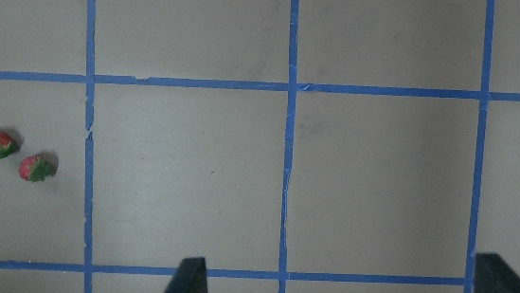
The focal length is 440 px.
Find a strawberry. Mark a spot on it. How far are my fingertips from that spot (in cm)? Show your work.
Where the fingertips would meet: pixel (337, 266), depth: about 16.0 cm
Strawberry: pixel (34, 168), depth: about 51.1 cm
Ahead = object depth - fingertip depth = 51.1 - 16.0 = 35.1 cm
Right of the fingertips: about -32.7 cm
Down from the fingertips: about 1.3 cm
Total distance = sqrt(ahead^2 + right^2 + down^2) = sqrt(35.1^2 + (-32.7)^2 + 1.3^2) = 48.0 cm
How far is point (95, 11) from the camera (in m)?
0.524
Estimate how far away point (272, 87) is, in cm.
53.6
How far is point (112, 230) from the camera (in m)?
0.544
